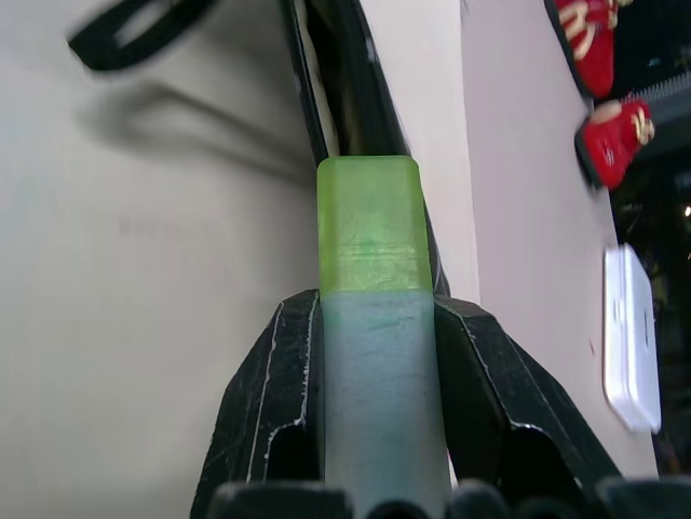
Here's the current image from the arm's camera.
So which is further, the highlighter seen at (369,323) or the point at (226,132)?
the point at (226,132)

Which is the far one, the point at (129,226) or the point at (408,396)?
the point at (129,226)

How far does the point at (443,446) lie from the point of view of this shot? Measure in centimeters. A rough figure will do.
8 centimetres

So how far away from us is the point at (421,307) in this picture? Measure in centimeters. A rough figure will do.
9 centimetres

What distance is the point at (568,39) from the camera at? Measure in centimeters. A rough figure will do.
61 centimetres

